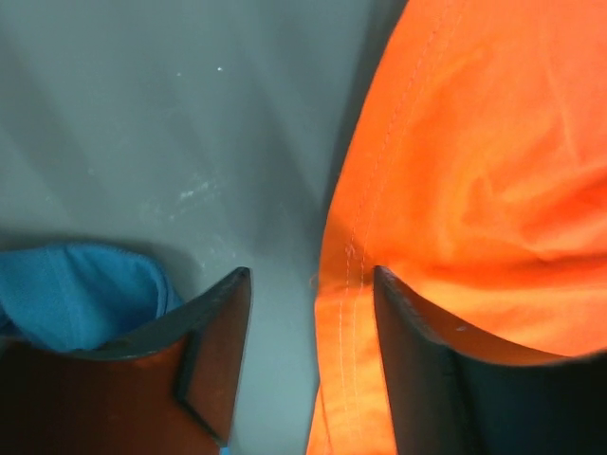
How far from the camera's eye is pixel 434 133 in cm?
13.8

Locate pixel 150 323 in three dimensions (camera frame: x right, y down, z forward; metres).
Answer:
(-0.038, 0.023, 0.090)

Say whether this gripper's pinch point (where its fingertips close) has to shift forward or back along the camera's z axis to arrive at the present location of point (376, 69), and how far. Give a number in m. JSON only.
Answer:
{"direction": "back", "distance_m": 0.020}

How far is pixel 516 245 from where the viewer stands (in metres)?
0.15

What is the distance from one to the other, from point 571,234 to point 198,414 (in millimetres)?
155

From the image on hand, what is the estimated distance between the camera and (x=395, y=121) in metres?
0.14

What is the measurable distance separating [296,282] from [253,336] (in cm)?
3.8

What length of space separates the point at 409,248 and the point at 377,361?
0.07 meters

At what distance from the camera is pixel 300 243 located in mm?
158

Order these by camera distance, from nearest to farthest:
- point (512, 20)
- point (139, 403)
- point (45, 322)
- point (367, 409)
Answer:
point (139, 403) → point (512, 20) → point (45, 322) → point (367, 409)

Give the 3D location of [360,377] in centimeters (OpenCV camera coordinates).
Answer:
(2.7, 7.7, 18.9)

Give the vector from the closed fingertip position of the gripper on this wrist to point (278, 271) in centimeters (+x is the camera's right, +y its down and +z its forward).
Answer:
(-1.4, 0.0, 1.4)

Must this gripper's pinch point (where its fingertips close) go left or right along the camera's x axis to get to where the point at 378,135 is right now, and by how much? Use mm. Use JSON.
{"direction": "right", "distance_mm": 25}

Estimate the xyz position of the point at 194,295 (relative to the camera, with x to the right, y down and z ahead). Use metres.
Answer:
(-0.051, 0.030, 0.168)

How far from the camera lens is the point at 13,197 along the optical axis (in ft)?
0.48

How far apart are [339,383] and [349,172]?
0.11 meters

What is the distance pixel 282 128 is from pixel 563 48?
101 millimetres

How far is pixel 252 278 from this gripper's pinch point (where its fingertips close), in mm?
30

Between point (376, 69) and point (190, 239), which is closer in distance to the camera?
point (376, 69)

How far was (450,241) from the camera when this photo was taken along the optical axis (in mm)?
155

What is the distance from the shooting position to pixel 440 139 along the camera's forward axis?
0.455ft

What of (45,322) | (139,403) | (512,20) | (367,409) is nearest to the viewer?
(139,403)

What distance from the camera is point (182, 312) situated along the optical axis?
0.317 feet

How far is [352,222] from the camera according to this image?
0.15m

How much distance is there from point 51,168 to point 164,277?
0.06m

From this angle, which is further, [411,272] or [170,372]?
[411,272]
